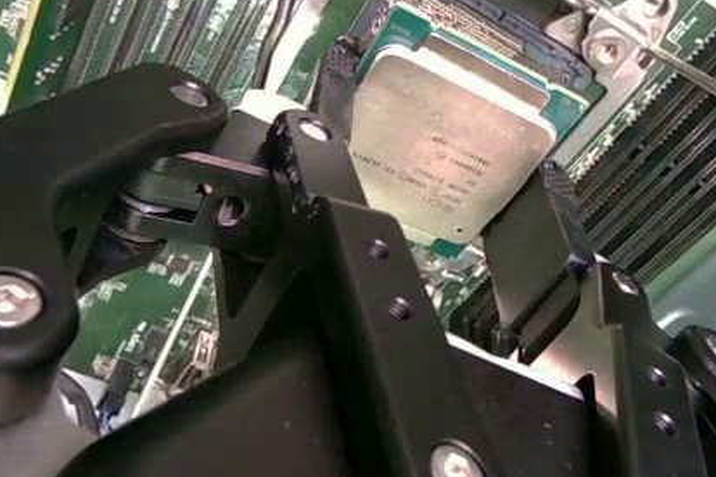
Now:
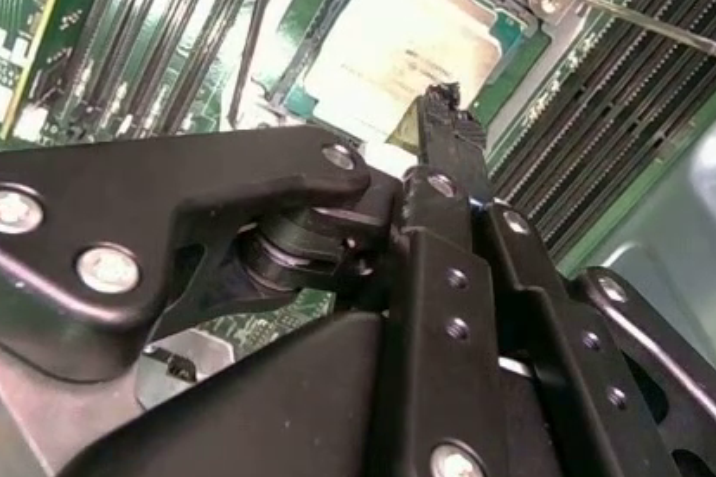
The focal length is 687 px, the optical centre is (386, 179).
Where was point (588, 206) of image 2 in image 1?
[638, 268]
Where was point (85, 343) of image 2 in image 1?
on the gripper
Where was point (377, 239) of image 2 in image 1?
moved
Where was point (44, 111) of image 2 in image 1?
hidden
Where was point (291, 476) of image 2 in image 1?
on the gripper
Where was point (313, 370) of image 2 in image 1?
on the gripper
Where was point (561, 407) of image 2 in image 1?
on the gripper
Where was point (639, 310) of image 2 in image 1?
on the gripper
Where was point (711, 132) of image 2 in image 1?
out of view
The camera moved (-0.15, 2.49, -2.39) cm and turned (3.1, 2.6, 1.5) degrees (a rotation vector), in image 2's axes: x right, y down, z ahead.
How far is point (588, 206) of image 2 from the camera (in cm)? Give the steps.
Match in image 1: (638, 268)
Lens distortion: small
With the camera's turn undone = (638, 268) rotated by (-3.1, -2.6, -1.5) degrees = (608, 298)
Disparity in y = 298 - 206 = 92 px
Pixels from centre = 298 - 179 = 119 px
Depth = (focal length * move down - pixels from centre * move ahead) / disparity = (687 * 2.49 - 119 * (-2.39)) / 92 = (1710.63 - (-284.41)) / 92 = 1995.04 / 92 = 21.7 cm
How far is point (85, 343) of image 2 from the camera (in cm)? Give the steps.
Match in image 1: it moves with the camera, so can't triangulate
Depth ~ 6.4 cm
